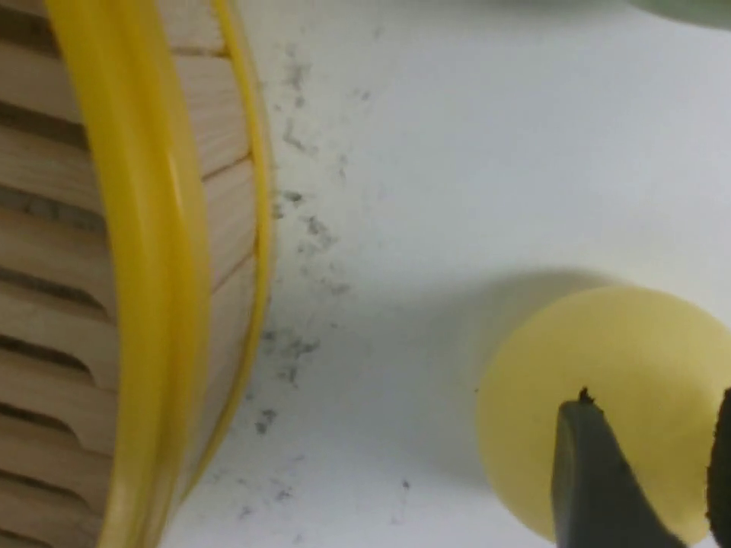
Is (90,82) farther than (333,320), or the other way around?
(333,320)

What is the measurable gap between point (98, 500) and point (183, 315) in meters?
0.075

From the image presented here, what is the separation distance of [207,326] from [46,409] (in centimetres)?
6.3

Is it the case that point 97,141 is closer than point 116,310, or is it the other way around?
point 97,141

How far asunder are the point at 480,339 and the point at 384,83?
0.196 feet

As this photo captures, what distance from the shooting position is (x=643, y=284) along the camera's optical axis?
0.149 m

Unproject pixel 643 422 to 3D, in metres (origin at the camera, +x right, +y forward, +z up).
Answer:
(0.051, 0.125, -0.027)

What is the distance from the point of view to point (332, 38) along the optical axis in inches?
5.53

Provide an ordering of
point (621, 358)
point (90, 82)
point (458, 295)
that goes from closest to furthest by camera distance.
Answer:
point (90, 82) < point (621, 358) < point (458, 295)

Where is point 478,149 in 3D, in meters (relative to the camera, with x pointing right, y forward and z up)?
(0.024, 0.144, 0.026)

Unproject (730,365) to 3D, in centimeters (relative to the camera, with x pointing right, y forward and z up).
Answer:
(6.8, 12.7, -1.7)

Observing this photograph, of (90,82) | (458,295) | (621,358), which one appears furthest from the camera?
(458,295)

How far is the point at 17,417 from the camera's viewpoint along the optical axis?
0.456 ft

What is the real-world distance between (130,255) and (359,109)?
0.075m

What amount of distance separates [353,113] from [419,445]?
0.078m

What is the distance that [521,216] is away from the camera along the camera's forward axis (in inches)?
5.79

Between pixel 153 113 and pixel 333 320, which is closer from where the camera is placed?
pixel 153 113

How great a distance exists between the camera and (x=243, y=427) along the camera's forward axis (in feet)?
0.539

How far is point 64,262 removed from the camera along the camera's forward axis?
126mm

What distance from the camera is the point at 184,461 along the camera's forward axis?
97 millimetres

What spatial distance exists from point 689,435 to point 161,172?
0.103 metres

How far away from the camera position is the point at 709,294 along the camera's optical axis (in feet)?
0.487

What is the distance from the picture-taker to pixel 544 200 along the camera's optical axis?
0.478ft
